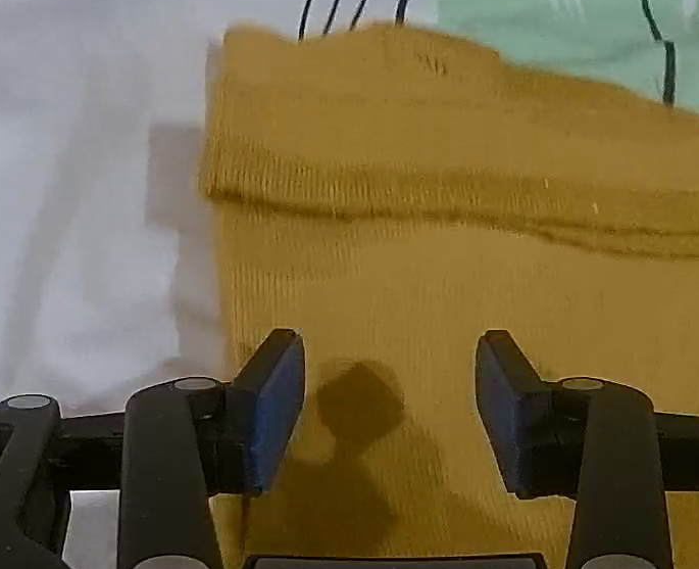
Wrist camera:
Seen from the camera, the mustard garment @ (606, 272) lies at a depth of 226 mm.
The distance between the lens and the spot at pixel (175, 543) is 71 mm.
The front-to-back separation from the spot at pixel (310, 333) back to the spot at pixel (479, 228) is 34 mm.
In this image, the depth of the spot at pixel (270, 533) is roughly 161 mm.
